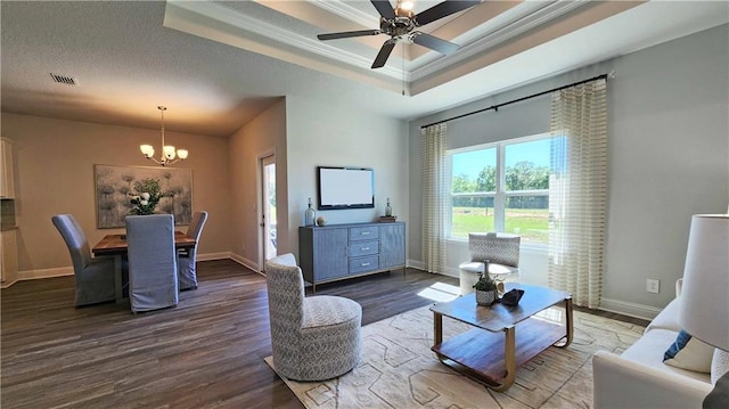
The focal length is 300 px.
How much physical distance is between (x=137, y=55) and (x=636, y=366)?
4.36 metres

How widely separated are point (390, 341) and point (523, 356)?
1060 millimetres

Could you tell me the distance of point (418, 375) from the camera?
2160mm

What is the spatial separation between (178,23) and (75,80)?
2.13 metres

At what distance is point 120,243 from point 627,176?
6175 mm

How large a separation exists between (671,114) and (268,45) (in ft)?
13.2

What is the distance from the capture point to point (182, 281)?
430 cm

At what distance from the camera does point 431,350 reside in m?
2.46

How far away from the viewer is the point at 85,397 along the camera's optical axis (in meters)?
1.99

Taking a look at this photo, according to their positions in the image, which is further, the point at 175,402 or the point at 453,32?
the point at 453,32

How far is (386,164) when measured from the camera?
17.7 ft

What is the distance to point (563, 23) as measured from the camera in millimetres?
2719

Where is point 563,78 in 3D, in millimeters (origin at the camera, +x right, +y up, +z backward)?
(2393, 1522, -3609)

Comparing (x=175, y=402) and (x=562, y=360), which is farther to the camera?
(x=562, y=360)

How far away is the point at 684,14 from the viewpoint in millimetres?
2467

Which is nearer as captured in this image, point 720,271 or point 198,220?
point 720,271

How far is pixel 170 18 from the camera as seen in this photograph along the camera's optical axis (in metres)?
2.56

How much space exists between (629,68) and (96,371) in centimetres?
557

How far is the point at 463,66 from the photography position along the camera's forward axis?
3.58m

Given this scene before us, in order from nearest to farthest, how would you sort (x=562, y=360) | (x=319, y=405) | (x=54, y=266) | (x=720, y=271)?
(x=720, y=271)
(x=319, y=405)
(x=562, y=360)
(x=54, y=266)

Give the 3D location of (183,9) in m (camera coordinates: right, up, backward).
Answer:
(-1.57, 1.70, -2.61)

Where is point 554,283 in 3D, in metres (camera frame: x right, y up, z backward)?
(2.29, -0.95, -3.63)

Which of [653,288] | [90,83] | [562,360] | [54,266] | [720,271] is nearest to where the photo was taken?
[720,271]
